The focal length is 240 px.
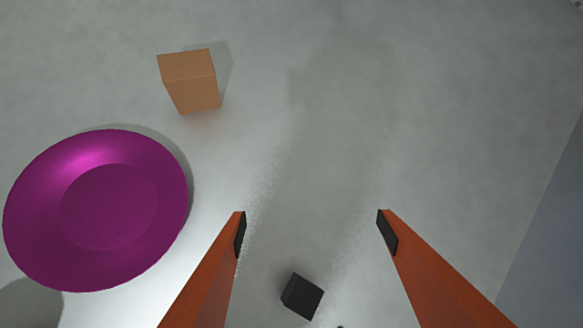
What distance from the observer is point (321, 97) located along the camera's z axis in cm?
44.1

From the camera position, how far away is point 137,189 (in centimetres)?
33.8

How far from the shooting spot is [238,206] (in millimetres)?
363

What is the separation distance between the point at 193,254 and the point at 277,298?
132 millimetres

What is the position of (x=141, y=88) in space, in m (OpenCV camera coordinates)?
(-0.236, -0.118, 0.380)

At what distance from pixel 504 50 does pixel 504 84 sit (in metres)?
0.099

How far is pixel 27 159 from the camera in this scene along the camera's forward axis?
0.325m

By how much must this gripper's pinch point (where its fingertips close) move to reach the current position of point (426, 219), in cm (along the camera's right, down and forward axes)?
(22.3, 6.8, 29.4)

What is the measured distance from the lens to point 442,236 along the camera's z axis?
1.364 ft

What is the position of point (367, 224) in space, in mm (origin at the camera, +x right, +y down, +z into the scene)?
(124, 98, 395)

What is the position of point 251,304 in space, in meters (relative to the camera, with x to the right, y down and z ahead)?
(-0.055, 0.193, 0.332)

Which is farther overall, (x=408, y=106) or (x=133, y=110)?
(x=408, y=106)

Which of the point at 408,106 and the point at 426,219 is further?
the point at 408,106

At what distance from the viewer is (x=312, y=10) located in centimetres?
49.1

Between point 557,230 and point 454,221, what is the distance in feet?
4.419

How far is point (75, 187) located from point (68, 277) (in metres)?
0.111

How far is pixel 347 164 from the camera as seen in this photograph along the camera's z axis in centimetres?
41.6

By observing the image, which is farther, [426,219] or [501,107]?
[501,107]

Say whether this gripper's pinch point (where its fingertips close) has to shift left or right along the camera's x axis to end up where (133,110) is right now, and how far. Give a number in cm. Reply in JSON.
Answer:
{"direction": "left", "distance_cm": 25.1}

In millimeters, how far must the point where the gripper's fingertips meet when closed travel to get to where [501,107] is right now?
612

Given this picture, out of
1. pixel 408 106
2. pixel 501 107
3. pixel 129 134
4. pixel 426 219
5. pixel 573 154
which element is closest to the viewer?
pixel 129 134

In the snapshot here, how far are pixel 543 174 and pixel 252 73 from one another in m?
0.616

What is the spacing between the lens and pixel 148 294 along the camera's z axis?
1.026ft

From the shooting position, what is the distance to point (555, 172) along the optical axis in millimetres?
1326

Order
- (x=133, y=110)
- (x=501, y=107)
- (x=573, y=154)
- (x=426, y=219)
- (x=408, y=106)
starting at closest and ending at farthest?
(x=133, y=110), (x=426, y=219), (x=408, y=106), (x=501, y=107), (x=573, y=154)

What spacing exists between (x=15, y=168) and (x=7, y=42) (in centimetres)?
19.9

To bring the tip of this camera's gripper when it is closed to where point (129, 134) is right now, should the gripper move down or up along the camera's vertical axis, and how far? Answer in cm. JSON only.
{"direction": "up", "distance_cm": 6.8}
